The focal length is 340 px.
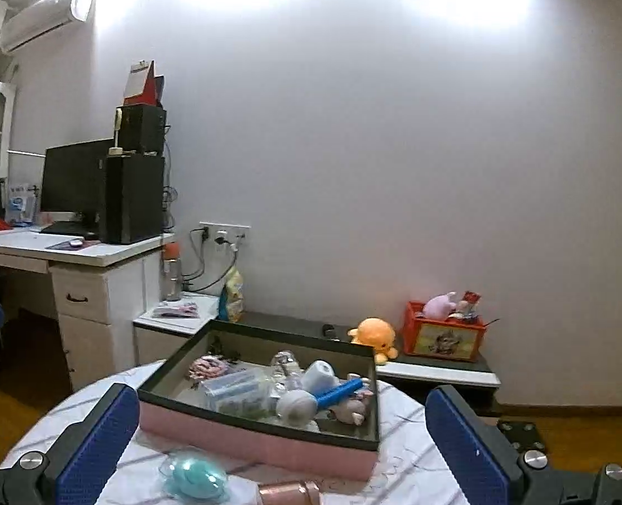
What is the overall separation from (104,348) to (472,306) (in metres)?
1.513

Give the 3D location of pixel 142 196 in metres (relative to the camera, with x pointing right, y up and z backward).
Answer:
(-0.677, 0.243, -1.261)

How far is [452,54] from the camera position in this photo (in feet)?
4.046

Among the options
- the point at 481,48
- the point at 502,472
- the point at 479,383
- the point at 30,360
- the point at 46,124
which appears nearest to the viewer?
the point at 502,472

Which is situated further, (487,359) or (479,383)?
(487,359)

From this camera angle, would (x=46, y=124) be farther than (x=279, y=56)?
Yes

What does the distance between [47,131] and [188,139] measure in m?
1.026

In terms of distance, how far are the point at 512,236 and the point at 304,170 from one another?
0.958 m

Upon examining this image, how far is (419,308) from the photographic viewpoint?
141.4cm

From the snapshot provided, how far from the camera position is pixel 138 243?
4.036 ft

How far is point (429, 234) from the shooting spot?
1.392 meters

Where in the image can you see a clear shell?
(195, 477)

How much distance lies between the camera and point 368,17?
1.245m

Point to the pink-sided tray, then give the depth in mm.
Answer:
(254,438), 310 mm

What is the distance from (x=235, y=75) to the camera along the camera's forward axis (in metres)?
1.357

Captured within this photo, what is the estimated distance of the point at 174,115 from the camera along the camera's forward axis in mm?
1416

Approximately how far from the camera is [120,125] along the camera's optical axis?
1157 mm

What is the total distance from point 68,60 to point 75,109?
37.1 centimetres

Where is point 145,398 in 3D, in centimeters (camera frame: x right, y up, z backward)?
(-18.3, -16.0, -32.3)
